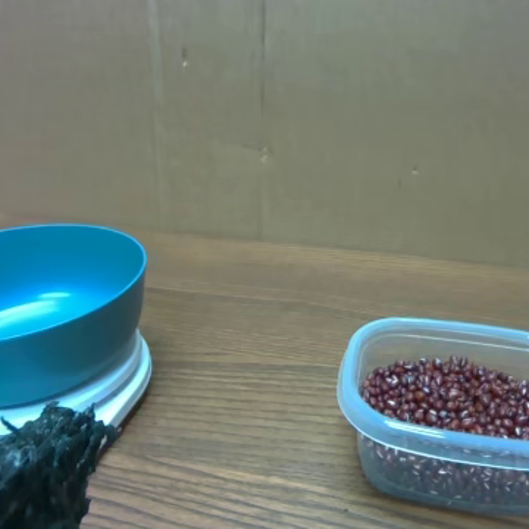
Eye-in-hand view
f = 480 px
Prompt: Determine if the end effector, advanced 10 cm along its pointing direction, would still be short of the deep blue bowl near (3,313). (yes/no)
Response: Yes

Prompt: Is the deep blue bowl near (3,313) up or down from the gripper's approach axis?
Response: Down

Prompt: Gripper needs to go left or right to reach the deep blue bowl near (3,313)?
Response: Left

